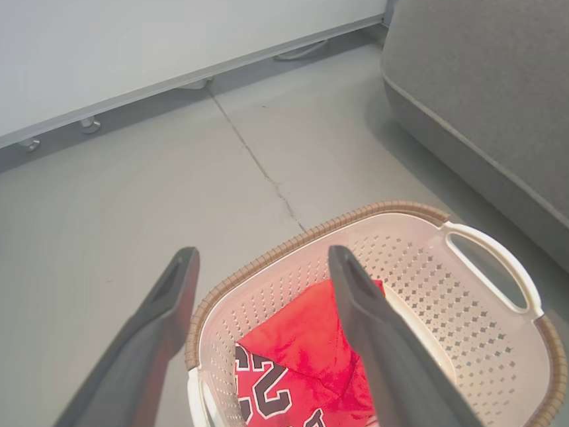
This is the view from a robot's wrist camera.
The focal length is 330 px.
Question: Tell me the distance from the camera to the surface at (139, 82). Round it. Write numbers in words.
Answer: Fifty-six centimetres.

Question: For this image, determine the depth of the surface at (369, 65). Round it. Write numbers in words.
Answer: Seventy-six centimetres.

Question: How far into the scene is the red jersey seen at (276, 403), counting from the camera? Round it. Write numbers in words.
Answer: Thirty-four centimetres.

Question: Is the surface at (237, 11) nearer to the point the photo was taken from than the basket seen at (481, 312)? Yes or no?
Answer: No.

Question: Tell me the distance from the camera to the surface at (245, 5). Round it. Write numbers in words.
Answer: Fifty-seven centimetres.

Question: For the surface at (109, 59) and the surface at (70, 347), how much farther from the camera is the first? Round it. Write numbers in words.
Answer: Eleven centimetres.

